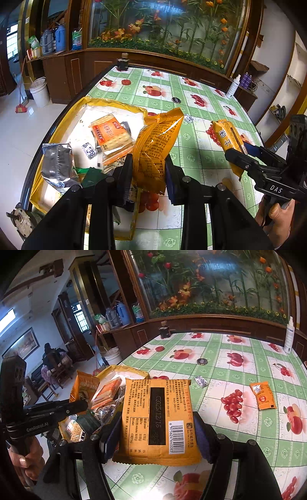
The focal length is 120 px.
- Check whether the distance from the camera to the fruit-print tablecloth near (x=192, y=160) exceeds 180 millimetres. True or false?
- true
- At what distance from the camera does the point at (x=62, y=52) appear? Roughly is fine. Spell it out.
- nine hundred twenty millimetres
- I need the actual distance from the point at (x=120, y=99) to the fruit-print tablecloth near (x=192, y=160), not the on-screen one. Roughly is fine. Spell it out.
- two hundred eighty-five millimetres
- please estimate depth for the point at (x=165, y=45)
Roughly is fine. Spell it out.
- one thousand eighty-four millimetres
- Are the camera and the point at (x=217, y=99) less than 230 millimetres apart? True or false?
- false
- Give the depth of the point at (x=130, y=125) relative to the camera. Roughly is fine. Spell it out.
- three hundred four millimetres
